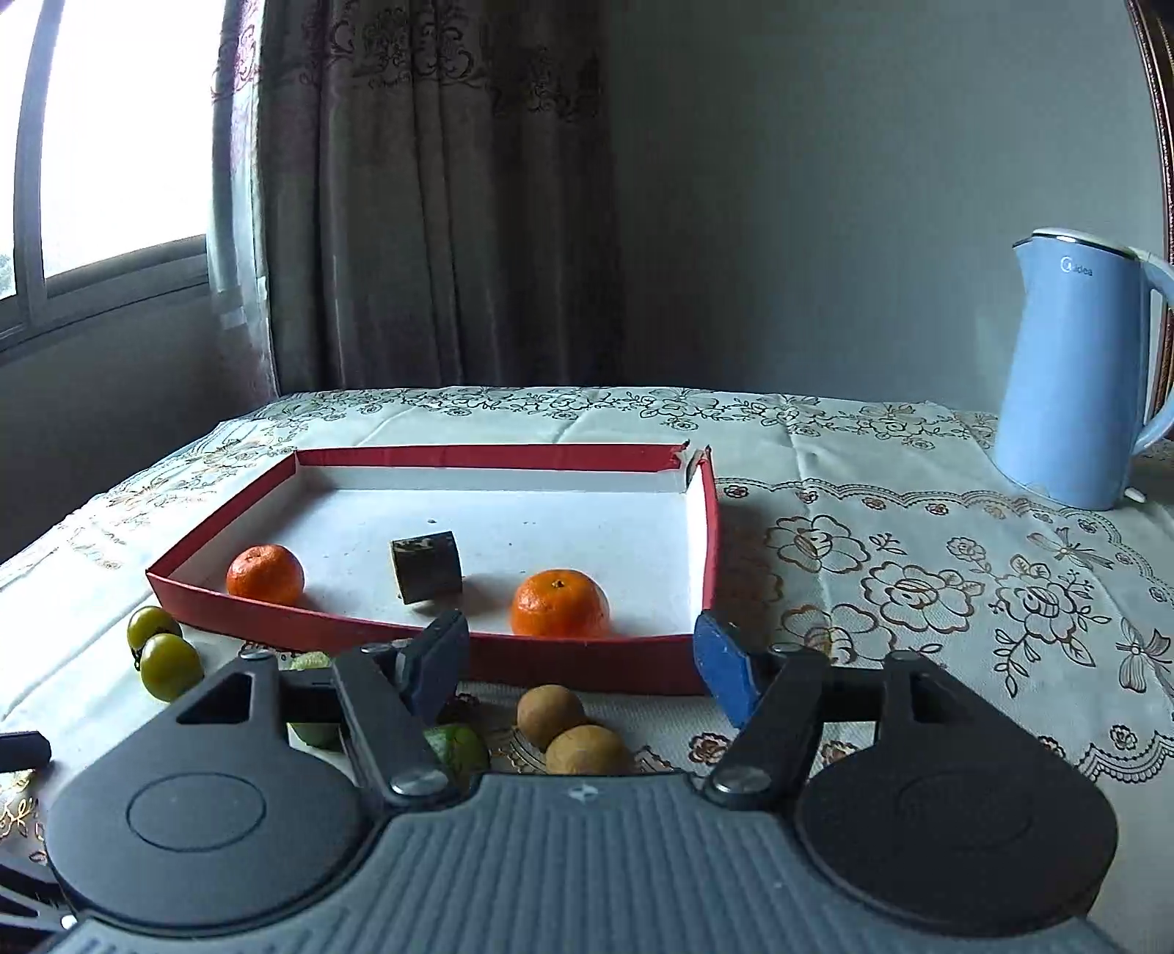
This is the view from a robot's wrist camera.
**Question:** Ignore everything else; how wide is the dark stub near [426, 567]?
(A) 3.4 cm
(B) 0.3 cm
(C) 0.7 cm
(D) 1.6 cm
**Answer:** A

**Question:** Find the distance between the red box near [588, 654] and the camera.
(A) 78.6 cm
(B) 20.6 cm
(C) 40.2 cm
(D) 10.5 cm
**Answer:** B

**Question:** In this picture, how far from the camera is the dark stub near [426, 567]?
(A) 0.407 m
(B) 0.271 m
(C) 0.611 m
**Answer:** B

